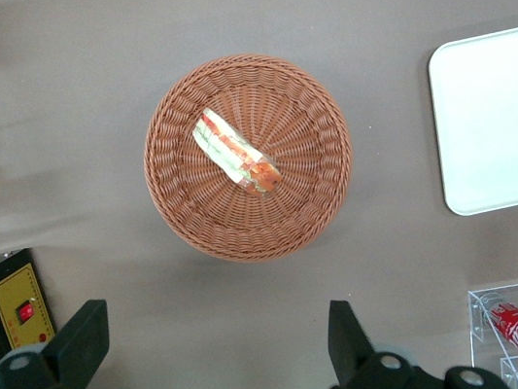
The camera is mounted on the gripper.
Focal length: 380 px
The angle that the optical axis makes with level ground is 79°.
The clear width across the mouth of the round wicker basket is 10.8 inches.
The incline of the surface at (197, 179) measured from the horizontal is 2°.
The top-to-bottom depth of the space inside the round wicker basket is 1.7 inches.
